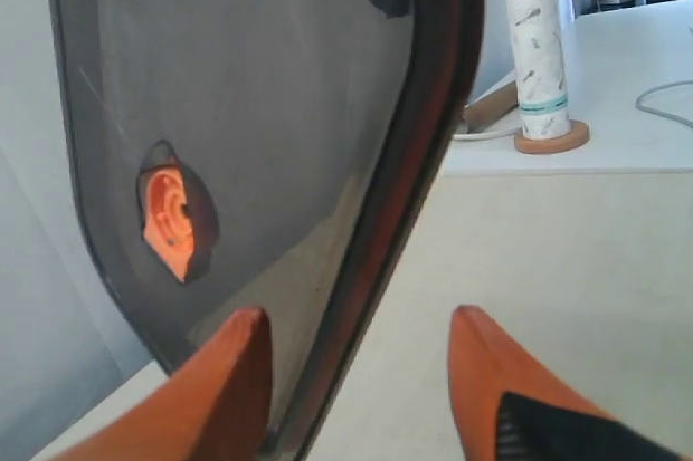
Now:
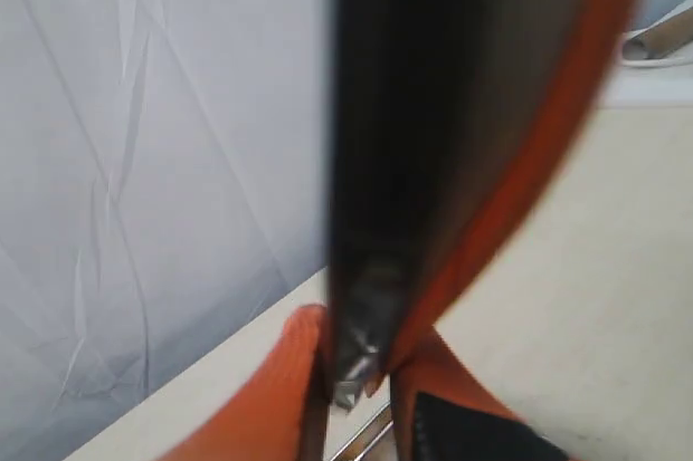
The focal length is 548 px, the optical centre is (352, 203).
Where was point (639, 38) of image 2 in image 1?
[463, 115]
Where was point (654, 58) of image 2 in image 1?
[475, 132]
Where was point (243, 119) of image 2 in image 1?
[66, 197]
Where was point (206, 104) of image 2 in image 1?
[20, 182]
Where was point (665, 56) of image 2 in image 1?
[483, 130]
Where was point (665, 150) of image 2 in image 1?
[484, 214]
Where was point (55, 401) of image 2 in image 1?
out of view
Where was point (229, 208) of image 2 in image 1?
[50, 294]
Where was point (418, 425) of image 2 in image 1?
on the gripper
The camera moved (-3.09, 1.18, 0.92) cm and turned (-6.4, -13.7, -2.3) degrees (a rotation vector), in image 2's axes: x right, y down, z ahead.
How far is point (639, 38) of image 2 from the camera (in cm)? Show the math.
Same point in image 1: (463, 115)
Lens distortion: small
Without the rotation = (463, 115) rotated by (6.4, 13.7, 2.3) degrees = (620, 48)
Disparity in x = 620 - 639 = -19 px
Pixels from centre = 620 - 352 = 268 px
Depth = (focal length * move right - pixels from centre * move ahead) / disparity = (548 * (-3.09) - 268 * 0.92) / (-19) = (-1693.32 - 246.56) / (-19) = -1939.88 / (-19) = 102.1 cm
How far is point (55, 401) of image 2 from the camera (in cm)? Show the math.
Same point in image 1: out of view, so can't triangulate
Depth by eye: about 60.8 cm
